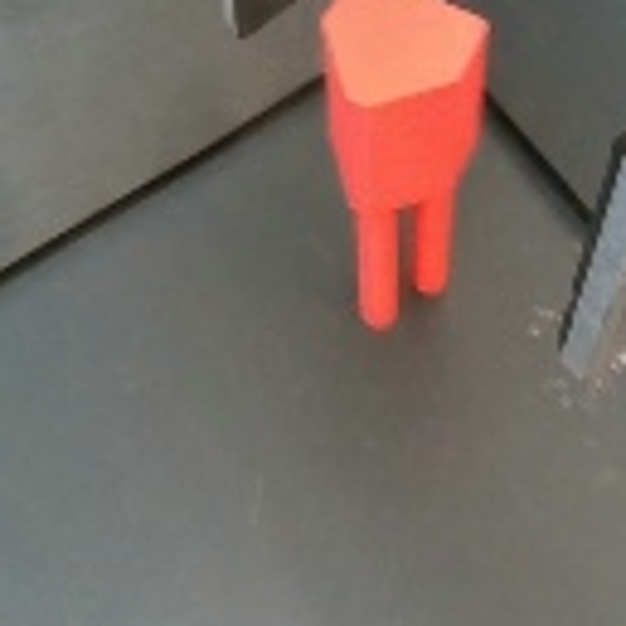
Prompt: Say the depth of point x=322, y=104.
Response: 39.3 cm.

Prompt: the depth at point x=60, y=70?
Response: 34.6 cm.

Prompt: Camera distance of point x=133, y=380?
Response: 32.5 cm.

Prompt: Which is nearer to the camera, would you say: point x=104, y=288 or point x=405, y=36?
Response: Point x=405, y=36.

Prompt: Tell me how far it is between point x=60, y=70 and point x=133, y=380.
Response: 11.2 cm.

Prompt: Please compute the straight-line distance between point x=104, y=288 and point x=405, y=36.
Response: 16.6 cm.

